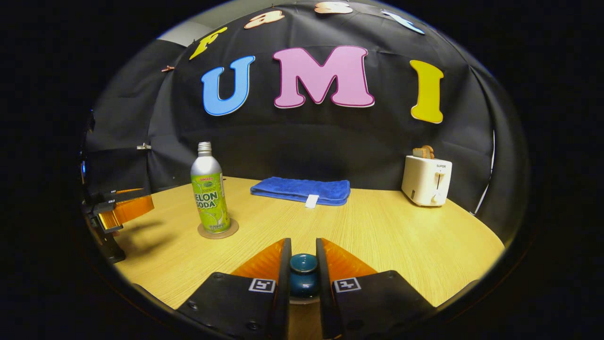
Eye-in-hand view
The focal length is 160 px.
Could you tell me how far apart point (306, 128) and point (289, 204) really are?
about 34.2 cm
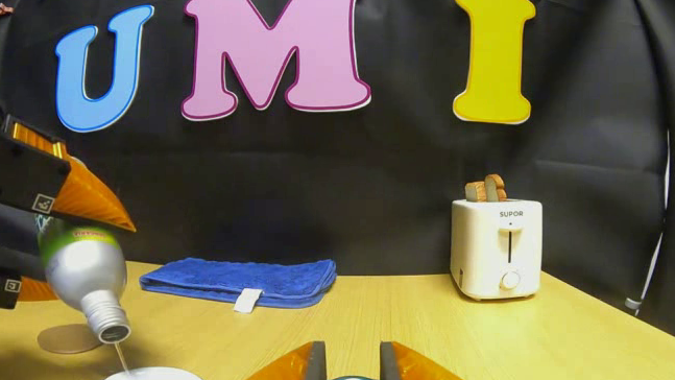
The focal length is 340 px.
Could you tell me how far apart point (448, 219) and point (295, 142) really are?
about 35.8 cm
